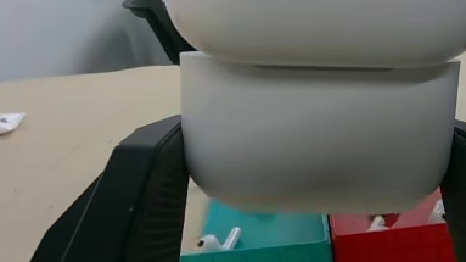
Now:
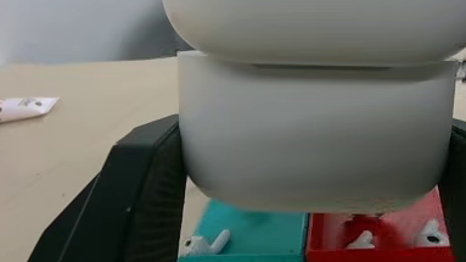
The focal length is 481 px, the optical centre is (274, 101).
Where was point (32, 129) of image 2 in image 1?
[0, 147]
